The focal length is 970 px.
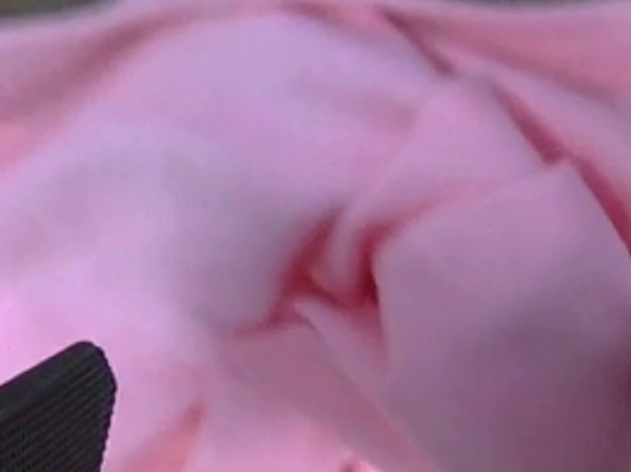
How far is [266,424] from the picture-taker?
0.179 m

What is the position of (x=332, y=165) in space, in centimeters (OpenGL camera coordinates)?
(0.3, 1.2, -17.0)

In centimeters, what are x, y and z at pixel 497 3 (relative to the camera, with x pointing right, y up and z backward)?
(3.3, 4.2, -17.2)

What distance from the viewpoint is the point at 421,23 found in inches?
6.64

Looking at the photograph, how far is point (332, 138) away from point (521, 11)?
0.130 ft

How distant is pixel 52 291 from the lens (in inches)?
7.36

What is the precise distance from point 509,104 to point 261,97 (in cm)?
4.3

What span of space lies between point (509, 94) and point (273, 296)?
5.6 cm

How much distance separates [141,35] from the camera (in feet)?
0.574

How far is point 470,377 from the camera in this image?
0.148 meters

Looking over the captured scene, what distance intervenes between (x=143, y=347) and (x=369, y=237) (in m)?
0.050

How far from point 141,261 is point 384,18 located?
2.43 inches

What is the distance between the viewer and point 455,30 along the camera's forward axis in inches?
6.65

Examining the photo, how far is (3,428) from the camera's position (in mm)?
116

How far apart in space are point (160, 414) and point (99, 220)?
41 millimetres

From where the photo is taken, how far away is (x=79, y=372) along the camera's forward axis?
14.0cm

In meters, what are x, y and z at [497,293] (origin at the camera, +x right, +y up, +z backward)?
(0.028, -0.009, -0.149)

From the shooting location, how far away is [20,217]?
182mm
